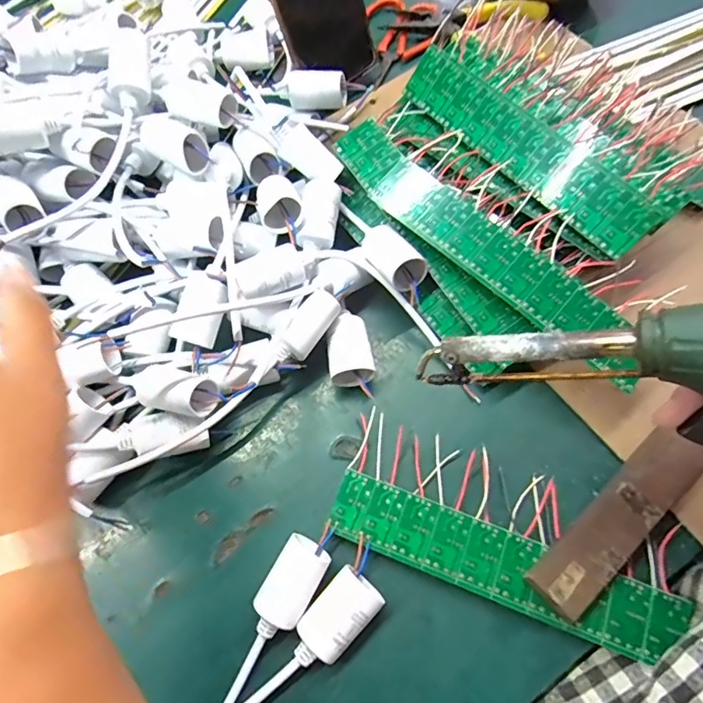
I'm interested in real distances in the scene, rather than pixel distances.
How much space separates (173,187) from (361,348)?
180 millimetres

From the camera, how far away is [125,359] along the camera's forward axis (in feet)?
1.11

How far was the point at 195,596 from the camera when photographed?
30.1cm

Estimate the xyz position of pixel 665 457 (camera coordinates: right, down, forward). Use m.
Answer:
(0.183, 0.062, 0.291)

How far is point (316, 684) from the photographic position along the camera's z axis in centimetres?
28.0

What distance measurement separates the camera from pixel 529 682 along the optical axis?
10.80 inches

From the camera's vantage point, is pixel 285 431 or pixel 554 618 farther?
pixel 285 431

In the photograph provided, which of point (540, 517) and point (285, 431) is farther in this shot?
point (285, 431)

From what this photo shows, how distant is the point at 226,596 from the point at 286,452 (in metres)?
0.09

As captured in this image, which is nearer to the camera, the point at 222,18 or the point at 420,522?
the point at 420,522

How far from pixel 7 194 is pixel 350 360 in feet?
0.84

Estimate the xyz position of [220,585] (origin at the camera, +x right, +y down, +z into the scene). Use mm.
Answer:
(-80, 142, 303)

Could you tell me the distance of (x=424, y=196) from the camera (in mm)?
333

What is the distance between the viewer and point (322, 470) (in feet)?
1.08

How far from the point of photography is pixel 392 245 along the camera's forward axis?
0.34m

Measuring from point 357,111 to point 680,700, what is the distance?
447mm

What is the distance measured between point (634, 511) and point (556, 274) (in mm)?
147

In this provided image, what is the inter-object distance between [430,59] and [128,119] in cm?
22.4

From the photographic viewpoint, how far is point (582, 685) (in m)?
0.28

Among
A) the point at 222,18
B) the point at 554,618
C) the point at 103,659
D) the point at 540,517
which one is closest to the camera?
the point at 103,659

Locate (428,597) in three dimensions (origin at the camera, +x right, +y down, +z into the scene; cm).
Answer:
(4.5, 14.6, 29.5)

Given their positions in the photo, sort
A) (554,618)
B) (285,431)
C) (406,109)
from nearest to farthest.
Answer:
1. (554,618)
2. (285,431)
3. (406,109)

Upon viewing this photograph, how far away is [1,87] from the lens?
376mm
